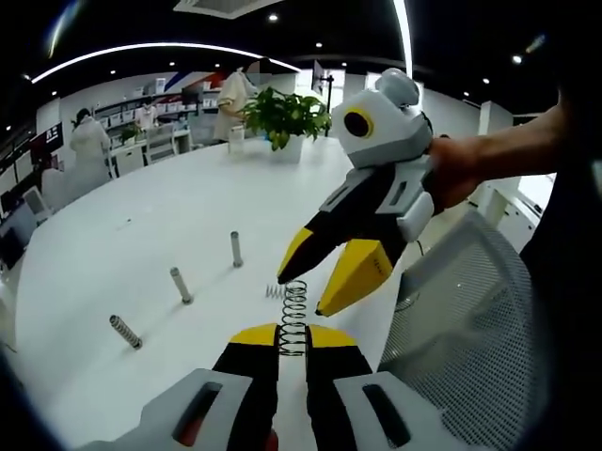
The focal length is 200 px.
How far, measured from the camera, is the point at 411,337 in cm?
22.3

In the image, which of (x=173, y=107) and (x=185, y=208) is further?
(x=173, y=107)

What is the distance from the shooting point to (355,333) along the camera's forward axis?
0.712ft

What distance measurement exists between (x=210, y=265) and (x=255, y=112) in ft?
2.207

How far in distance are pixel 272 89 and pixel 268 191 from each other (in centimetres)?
53.8

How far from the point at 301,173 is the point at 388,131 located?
2.008 ft

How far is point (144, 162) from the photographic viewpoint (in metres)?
2.143

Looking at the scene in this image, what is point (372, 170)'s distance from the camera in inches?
6.38

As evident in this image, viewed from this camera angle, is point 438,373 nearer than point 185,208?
Yes

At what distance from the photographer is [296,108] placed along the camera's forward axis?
0.656 m

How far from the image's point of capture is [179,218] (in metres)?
0.404

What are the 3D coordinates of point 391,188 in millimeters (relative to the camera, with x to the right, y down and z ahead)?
(69, -34, 129)

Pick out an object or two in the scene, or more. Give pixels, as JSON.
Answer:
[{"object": "spring", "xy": [294, 311]}]

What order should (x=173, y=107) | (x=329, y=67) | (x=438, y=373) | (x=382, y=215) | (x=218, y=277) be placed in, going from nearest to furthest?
(x=382, y=215)
(x=438, y=373)
(x=218, y=277)
(x=173, y=107)
(x=329, y=67)

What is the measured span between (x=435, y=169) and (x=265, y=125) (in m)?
0.707

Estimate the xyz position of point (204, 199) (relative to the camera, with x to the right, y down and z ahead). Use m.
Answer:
(-0.245, -0.094, 0.486)

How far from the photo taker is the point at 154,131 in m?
2.035

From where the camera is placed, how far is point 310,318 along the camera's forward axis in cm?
23.3
